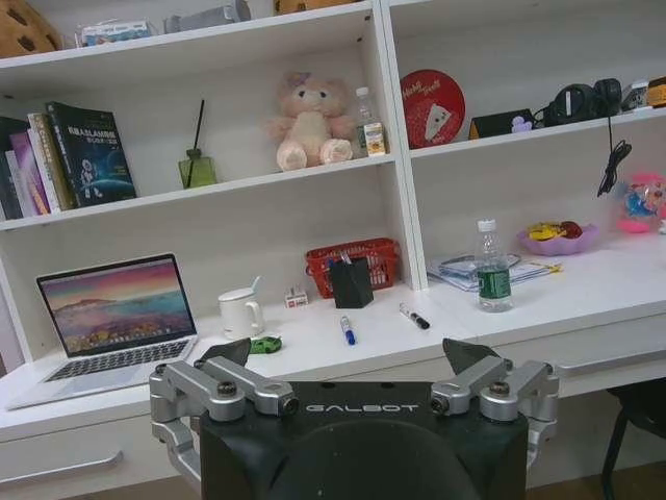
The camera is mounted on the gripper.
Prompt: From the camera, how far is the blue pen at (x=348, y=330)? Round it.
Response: Around 79 cm.

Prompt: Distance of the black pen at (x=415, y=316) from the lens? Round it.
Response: 82 cm.

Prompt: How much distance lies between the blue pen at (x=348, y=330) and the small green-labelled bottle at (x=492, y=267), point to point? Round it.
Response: Best guess: 30 cm.

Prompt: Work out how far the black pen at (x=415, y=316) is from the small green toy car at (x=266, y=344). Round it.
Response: Roughly 30 cm.

